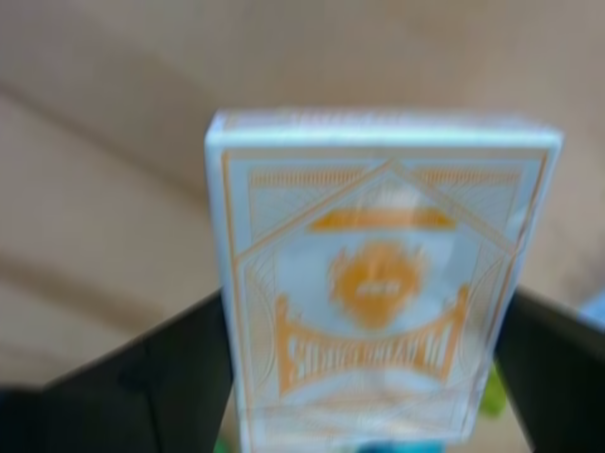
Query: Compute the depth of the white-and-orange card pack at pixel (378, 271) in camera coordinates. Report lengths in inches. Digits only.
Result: 3.3
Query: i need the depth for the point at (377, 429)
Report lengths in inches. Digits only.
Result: 4.2
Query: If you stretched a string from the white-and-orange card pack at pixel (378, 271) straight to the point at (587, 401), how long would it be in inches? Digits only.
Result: 1.7
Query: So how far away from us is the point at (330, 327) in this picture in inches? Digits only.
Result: 3.5
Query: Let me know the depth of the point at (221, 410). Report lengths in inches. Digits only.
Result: 3.5
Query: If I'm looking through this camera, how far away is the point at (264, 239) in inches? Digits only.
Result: 3.1
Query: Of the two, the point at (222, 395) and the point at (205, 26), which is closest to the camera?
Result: point at (222, 395)
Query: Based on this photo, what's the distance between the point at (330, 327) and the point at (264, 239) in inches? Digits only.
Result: 1.1
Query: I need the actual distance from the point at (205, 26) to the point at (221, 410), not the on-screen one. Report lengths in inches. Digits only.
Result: 3.9
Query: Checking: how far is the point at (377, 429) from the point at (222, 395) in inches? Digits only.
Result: 1.8
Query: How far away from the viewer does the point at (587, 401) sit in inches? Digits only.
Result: 2.6
